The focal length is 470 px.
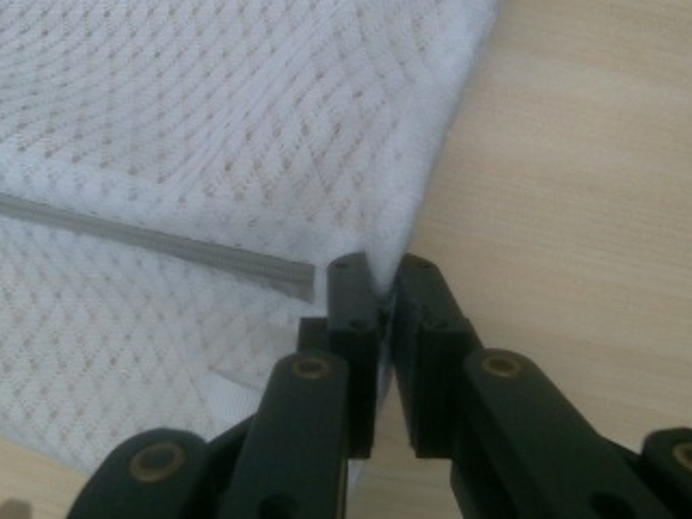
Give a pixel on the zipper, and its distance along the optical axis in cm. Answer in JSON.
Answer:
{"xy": [94, 225], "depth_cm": 13.7}

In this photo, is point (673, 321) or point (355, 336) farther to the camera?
point (673, 321)

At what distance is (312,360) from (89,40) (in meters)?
0.14

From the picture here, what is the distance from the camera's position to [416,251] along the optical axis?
159mm

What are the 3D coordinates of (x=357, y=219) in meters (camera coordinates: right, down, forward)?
(0.003, -0.010, 0.119)

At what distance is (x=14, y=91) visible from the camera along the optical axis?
5.66 inches

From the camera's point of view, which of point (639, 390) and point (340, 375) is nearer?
point (340, 375)

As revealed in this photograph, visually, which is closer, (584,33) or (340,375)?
(340,375)

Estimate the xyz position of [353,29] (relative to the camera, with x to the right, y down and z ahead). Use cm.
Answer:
(0.2, -6.4, 13.1)

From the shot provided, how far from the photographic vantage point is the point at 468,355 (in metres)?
0.07

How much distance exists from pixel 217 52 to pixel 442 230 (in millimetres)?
91

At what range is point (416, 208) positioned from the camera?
0.368 ft

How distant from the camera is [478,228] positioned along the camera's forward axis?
0.16 metres

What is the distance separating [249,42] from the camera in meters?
0.14

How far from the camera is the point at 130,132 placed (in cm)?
13.9

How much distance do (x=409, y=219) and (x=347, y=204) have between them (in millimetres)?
18

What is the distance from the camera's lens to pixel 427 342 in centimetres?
7.5

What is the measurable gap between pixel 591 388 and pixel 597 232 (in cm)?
5.2
